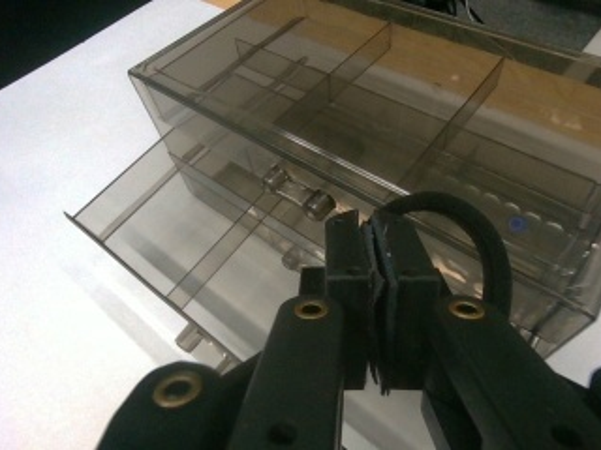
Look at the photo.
Prompt: The point at <98, 122> is less than 0.8 m from camera, true?
Response: yes

Prompt: More than 0.45 m between the camera and the point at <427, 32>?
Response: no

Prompt: How far is the point at <111, 90> from where the picture was taken (m)?
Response: about 0.395 m

